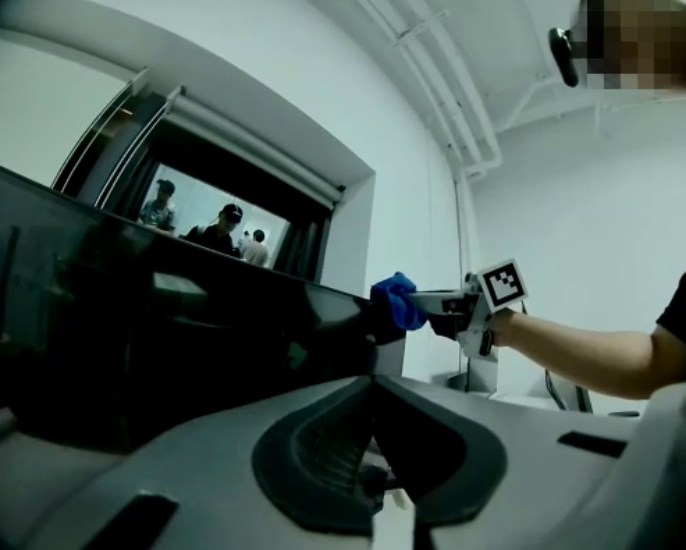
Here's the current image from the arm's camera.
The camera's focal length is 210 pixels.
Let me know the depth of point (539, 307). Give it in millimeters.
The depth is 1168 millimeters.

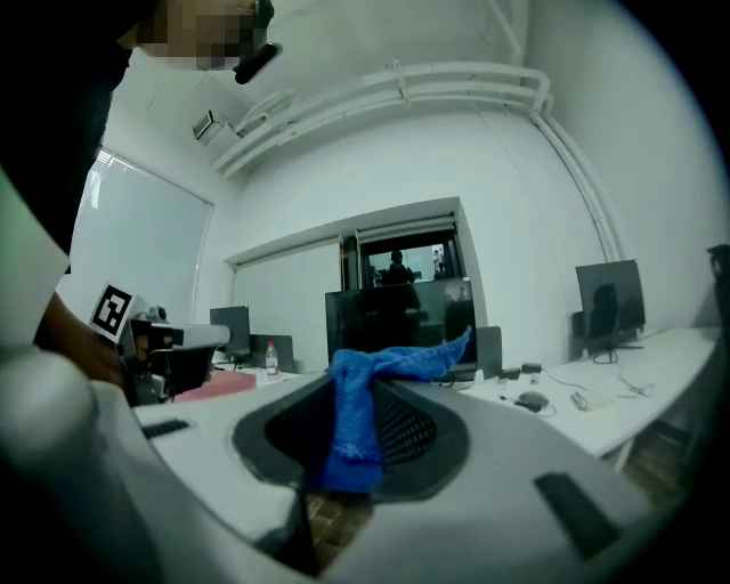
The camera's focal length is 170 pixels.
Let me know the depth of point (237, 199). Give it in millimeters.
The depth is 1693 millimeters.

